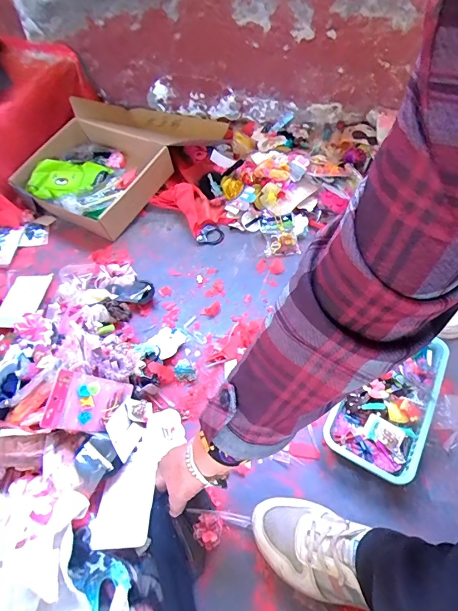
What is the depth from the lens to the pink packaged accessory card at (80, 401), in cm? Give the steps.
Edge pixels: (57, 376), (131, 394)
Physical size across the line of sight ≈ 11.5 cm
Size in the image = √((131 - 57)² + (394 - 376)²) = 76 px
Focal length ≈ 350 px
Depth = focal length × physical size / size in the image = 350 × 11.5 / 76 = 53.0 cm
